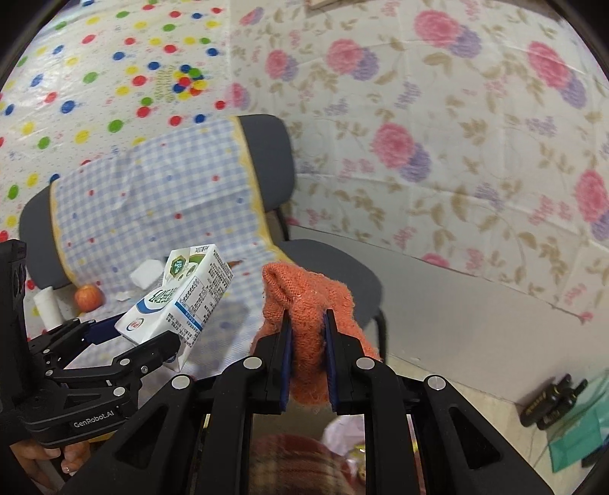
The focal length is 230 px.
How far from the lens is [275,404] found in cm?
6.2

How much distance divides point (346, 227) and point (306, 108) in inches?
14.83

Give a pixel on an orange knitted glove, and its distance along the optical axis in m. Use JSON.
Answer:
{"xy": [305, 305], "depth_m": 0.111}

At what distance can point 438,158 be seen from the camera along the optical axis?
0.416 metres

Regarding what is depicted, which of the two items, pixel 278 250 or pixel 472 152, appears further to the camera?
pixel 278 250

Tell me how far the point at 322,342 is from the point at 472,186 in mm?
486

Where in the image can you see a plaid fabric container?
(293,461)

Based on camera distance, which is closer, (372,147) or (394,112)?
(394,112)

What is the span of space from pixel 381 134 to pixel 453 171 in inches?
7.43

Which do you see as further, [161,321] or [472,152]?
[472,152]

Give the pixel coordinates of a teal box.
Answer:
(582, 434)

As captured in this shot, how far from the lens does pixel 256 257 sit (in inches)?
21.47

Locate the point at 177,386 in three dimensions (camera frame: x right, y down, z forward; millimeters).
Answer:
(-42, 41, 60)

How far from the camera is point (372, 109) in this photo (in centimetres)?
46.0

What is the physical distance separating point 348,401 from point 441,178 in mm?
516

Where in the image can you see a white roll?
(48, 307)

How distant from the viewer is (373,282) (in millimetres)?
398

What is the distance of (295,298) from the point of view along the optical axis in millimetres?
116

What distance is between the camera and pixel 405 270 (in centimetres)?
59.9

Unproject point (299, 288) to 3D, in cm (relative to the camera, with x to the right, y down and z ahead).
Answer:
(-0.4, 1.5, 12.1)

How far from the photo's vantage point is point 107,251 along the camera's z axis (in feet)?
1.366
